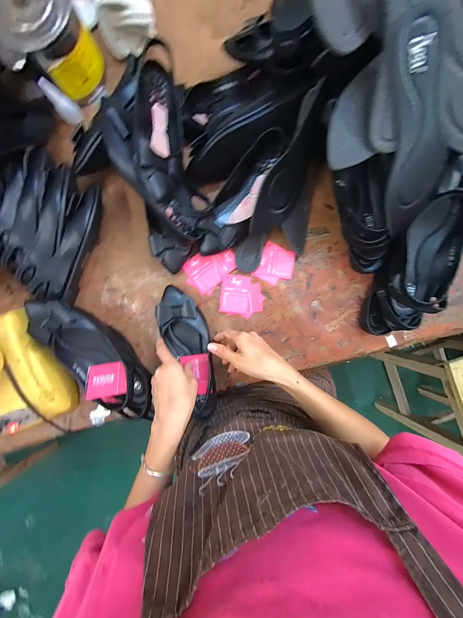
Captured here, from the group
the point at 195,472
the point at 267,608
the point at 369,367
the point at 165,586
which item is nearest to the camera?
the point at 267,608

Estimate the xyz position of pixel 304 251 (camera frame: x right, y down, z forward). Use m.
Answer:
(0.146, -0.115, 0.467)

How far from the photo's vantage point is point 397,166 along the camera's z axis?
0.311 meters

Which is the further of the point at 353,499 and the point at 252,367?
the point at 252,367

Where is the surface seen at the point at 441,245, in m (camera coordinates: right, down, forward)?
(0.345, -0.104, 0.387)

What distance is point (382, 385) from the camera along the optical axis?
3.672 ft

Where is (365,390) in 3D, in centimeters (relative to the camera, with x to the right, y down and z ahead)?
(64.5, 39.2, 112.7)

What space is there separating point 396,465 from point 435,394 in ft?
3.566

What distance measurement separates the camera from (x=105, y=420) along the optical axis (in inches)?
18.50

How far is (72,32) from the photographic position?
38.6 centimetres

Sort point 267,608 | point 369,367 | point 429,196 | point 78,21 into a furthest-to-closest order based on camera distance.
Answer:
point 369,367 → point 78,21 → point 429,196 → point 267,608

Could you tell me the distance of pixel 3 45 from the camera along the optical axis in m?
0.377

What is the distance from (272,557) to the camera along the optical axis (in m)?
0.188

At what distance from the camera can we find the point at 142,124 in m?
0.369

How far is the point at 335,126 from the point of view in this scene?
11.99 inches

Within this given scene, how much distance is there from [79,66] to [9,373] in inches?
21.48

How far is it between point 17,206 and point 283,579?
0.593 m

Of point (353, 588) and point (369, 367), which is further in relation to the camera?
point (369, 367)

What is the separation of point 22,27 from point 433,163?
0.653m

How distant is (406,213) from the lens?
351 millimetres

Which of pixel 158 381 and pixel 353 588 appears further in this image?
pixel 158 381

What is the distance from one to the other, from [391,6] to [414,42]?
0.042 m

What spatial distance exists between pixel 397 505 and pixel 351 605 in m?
0.081
